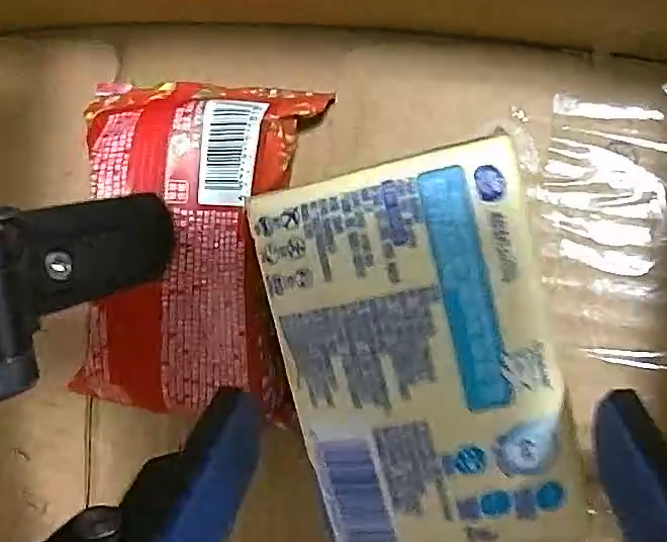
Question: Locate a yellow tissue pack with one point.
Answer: column 429, row 341

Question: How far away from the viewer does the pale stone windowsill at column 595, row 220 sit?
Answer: I'd need a view that shows the pale stone windowsill, and this one doesn't.

